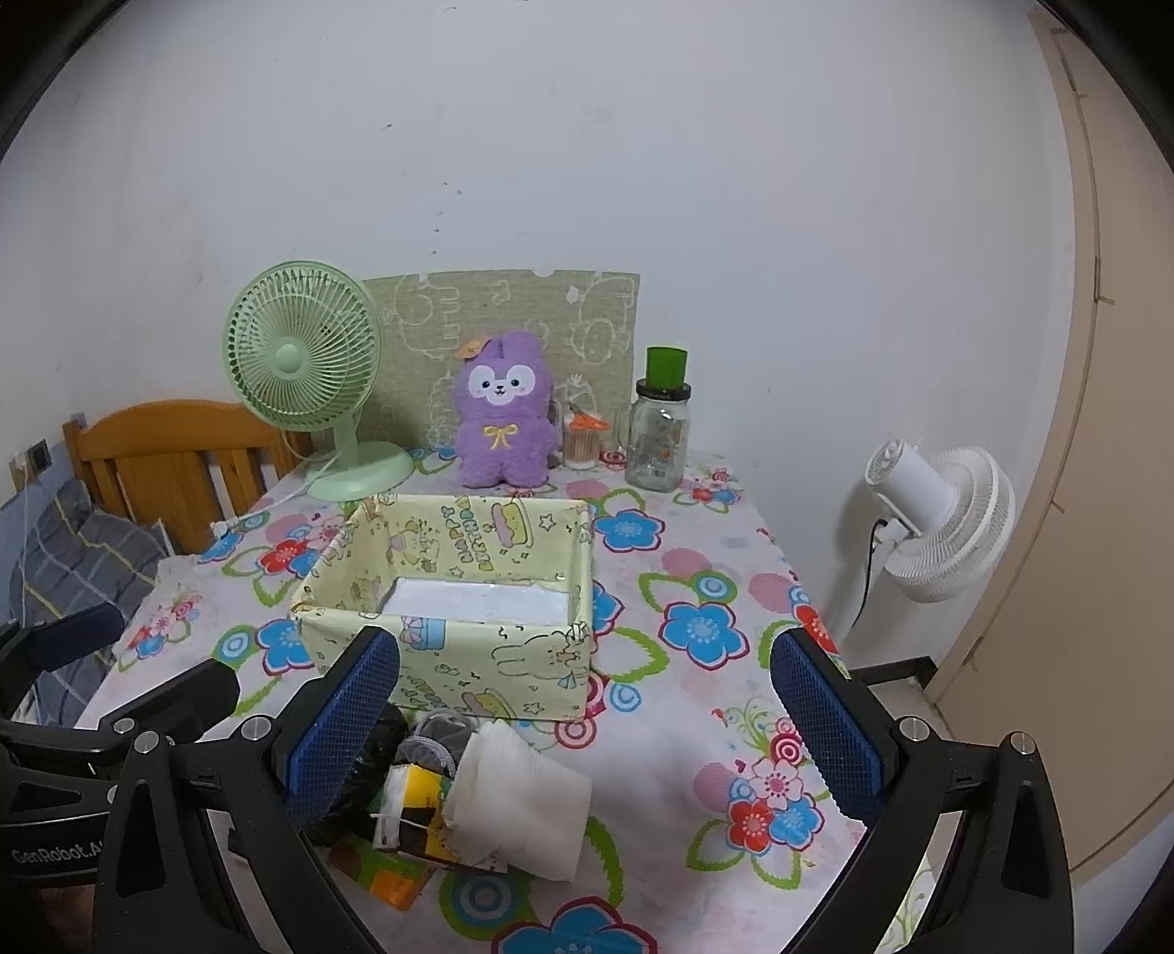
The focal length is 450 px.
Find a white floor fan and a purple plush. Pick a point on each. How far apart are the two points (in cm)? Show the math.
White floor fan: pixel (940, 514), depth ~ 56.1 cm
Purple plush: pixel (503, 415), depth ~ 57.7 cm
Difference in the image plane ~ 69.1 cm
Depth difference = 57.7 - 56.1 = 1.6 cm
Distance = sqrt(difference in the image plane**2 + depth difference**2) = sqrt(69.1**2 + 1.6**2) = 69.1 cm
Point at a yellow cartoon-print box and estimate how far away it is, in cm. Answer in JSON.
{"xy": [470, 661], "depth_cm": 25.2}
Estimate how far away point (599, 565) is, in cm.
46.1
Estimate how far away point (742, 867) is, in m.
0.192
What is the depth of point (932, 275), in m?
0.560
